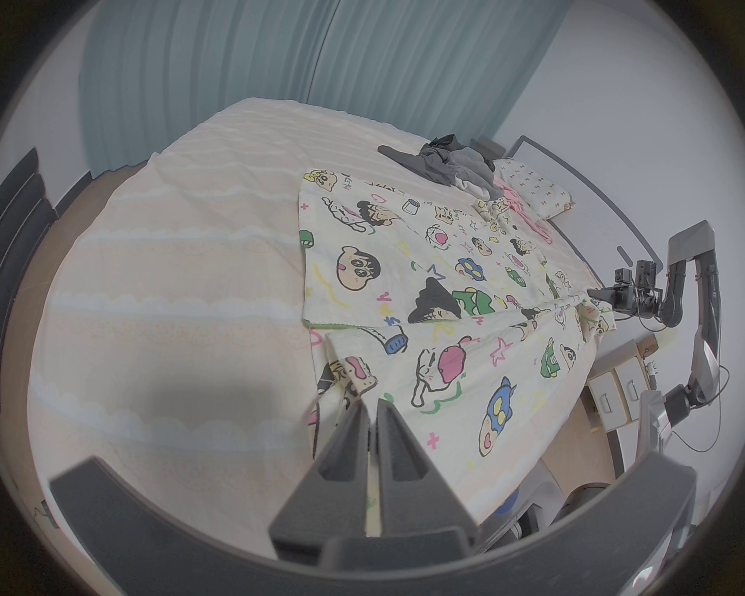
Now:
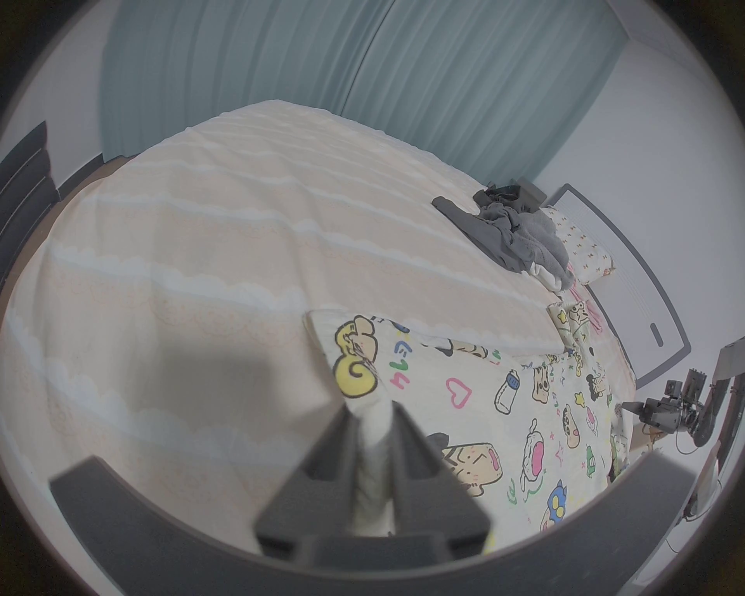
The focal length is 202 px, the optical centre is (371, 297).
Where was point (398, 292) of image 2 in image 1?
[348, 174]
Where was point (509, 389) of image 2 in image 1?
[412, 206]
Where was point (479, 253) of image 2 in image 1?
[409, 172]
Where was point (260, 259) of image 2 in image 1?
[285, 163]
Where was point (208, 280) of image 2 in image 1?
[266, 167]
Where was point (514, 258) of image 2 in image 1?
[437, 173]
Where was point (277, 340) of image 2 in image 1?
[298, 178]
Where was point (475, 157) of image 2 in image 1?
[432, 123]
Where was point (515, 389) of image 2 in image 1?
[417, 207]
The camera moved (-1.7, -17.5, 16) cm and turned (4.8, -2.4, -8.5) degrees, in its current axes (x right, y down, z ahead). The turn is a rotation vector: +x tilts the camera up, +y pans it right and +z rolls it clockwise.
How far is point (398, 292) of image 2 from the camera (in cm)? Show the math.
In image 1: (348, 174)
Lens distortion: too large to triangulate
Depth by eye ≈ 15.5 cm
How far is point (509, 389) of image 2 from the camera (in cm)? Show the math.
In image 1: (412, 206)
Lens distortion: too large to triangulate
Depth by eye ≈ 13.2 cm
